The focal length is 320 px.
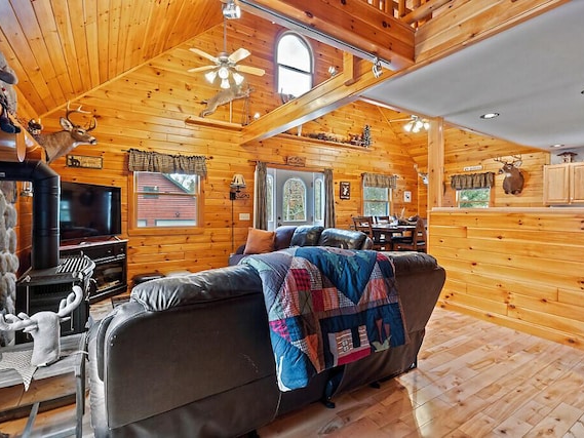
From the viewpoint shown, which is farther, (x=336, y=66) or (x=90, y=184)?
(x=336, y=66)

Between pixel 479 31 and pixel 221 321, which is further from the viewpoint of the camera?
pixel 479 31

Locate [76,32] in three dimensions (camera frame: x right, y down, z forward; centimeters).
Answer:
(-191, -165, 275)

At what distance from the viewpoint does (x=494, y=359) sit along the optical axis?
2510 mm

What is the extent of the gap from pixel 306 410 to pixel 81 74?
14.2 feet

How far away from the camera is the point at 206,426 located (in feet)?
4.63

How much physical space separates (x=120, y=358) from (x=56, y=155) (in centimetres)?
355

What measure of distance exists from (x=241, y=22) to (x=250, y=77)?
1.03 metres

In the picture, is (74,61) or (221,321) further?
(74,61)

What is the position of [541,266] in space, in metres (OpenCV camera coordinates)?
(2.34, 0.44, 3.01)

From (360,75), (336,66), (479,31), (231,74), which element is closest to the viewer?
(479,31)

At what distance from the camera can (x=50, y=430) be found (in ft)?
5.55

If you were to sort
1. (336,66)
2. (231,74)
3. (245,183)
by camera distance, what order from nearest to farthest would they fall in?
(231,74)
(245,183)
(336,66)

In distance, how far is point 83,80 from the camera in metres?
3.97

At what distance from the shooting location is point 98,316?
3554mm

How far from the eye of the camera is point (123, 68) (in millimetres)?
4599

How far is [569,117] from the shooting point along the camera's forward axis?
427cm

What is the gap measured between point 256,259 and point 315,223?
5541mm

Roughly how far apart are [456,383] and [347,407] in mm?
824

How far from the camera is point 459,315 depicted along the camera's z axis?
11.6 feet

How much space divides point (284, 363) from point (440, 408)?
45.6 inches

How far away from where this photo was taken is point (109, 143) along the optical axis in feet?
15.7

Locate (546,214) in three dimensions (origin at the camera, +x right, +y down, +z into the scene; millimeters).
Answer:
(2353, -38, 2968)
